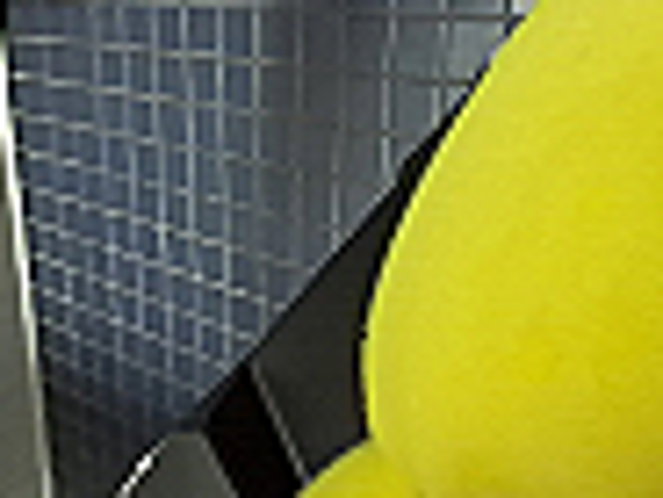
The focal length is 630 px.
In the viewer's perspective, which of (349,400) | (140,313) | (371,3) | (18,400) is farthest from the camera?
(18,400)

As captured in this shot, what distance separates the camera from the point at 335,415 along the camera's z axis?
0.360 metres

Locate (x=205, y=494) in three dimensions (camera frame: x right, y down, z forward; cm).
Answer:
(-7.3, 14.5, 39.1)

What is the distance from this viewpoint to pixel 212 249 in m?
0.759

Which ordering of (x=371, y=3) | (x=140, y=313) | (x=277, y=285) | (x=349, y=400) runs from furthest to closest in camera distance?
(x=140, y=313) > (x=277, y=285) > (x=371, y=3) > (x=349, y=400)

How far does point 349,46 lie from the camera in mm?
576

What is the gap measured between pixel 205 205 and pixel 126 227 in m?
0.157

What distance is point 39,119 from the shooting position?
0.914 m

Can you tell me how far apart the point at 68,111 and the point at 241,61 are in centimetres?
32.3

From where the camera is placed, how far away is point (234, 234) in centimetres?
73.2

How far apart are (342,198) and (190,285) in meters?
0.268

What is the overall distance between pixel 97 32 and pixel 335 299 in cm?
59.6

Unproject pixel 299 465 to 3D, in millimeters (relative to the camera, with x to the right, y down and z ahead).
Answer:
(-18, 129, 386)

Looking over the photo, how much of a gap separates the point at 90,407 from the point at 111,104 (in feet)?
1.577

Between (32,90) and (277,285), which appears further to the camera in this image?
(32,90)

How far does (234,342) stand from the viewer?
782 mm

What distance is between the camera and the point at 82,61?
2.698 ft

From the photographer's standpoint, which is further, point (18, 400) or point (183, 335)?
point (18, 400)

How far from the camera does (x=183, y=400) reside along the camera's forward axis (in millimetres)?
871

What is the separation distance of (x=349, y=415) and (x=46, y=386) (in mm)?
883

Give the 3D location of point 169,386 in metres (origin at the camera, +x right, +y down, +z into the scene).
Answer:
(-0.211, 0.181, 0.882)

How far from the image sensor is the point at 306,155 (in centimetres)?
63.9
